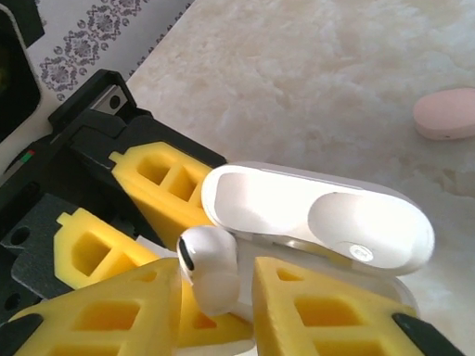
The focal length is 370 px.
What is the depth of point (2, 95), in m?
0.096
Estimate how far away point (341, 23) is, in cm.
45.7
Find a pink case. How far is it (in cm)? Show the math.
Position in the image: (453, 113)
Endpoints: (450, 89), (456, 138)
Apparent size = sqrt((456 - 450)^2 + (138 - 89)^2) = 49 px
Real size ≈ 4.4 cm
Distance from the camera = focal length * real size / apparent size = 370 * 4.4 / 49 = 33.2 cm
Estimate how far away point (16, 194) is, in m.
0.118
